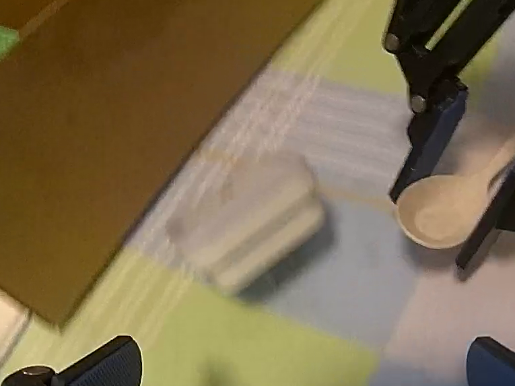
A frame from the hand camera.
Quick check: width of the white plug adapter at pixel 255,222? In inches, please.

About 1.6 in

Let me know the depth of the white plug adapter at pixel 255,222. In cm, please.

About 19.0 cm

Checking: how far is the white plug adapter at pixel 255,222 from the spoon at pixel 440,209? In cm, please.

About 8.0 cm

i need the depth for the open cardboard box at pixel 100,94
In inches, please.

About 7.9 in

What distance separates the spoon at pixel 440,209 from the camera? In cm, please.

About 21.2 cm

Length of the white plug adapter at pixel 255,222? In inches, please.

About 2.5 in

